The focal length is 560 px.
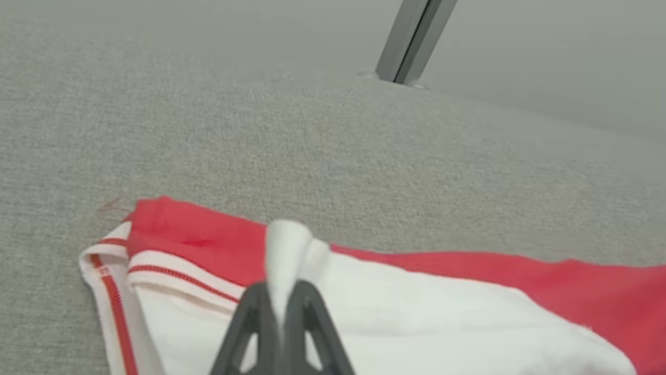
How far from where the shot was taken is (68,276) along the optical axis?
187 mm

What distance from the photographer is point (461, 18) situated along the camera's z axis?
2.316ft

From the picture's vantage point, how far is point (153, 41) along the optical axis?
35.8 cm

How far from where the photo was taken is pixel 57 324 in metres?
0.17

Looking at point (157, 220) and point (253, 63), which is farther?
point (253, 63)

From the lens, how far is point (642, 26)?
735 mm

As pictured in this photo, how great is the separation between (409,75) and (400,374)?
0.63m

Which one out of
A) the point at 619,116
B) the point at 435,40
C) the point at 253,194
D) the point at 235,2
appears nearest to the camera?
the point at 253,194

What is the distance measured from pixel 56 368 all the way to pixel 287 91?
0.23 meters

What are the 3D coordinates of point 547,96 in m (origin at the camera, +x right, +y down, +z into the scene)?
(0.283, -0.117, 0.783)

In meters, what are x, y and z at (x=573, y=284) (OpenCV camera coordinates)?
(0.105, 0.043, 0.248)

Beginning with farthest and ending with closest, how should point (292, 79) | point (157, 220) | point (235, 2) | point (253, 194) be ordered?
point (235, 2) → point (292, 79) → point (253, 194) → point (157, 220)

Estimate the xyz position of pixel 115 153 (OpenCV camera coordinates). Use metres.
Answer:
(-0.098, -0.015, 0.248)

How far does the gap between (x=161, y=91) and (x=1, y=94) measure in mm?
78

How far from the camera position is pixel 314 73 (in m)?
0.39

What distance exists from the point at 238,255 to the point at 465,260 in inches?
4.14

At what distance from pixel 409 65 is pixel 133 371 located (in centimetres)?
62.8

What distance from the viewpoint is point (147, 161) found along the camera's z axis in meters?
0.25

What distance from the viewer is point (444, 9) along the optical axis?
2.284 ft

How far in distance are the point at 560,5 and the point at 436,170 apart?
485 mm

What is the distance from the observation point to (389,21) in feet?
2.25

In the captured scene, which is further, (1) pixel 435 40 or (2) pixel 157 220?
(1) pixel 435 40

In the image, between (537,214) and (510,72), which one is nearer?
(537,214)
